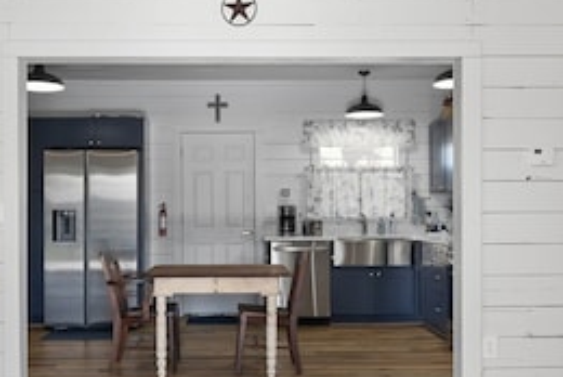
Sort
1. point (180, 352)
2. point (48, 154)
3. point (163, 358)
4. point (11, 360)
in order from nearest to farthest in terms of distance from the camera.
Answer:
1. point (11, 360)
2. point (163, 358)
3. point (180, 352)
4. point (48, 154)

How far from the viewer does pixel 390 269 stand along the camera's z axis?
24.8ft

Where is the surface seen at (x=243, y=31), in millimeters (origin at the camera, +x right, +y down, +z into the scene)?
(-227, -910, 4405)

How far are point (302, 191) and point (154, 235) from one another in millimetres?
1625

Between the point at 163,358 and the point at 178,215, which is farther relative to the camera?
the point at 178,215

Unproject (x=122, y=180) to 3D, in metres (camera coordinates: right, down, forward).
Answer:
(-1.52, -0.07, 7.09)

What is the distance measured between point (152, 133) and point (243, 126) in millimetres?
962

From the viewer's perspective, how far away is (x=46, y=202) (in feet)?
23.1

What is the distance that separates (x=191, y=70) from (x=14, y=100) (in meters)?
3.12

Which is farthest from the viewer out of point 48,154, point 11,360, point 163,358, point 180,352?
point 48,154

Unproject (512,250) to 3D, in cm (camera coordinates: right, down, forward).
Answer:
(133, 36, 447)

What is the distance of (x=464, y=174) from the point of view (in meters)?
4.46

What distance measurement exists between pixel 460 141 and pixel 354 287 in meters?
3.32

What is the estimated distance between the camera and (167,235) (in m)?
7.89

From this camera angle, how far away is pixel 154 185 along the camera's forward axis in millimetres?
7909

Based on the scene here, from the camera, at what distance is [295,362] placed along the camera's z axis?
211 inches

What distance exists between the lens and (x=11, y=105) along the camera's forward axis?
169 inches

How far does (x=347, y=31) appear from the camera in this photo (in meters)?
4.44

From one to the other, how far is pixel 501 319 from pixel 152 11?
2.70m

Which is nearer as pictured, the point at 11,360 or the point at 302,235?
the point at 11,360

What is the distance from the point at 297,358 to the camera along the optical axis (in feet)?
17.6

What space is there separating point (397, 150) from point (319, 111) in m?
0.94

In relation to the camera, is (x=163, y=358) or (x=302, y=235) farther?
(x=302, y=235)
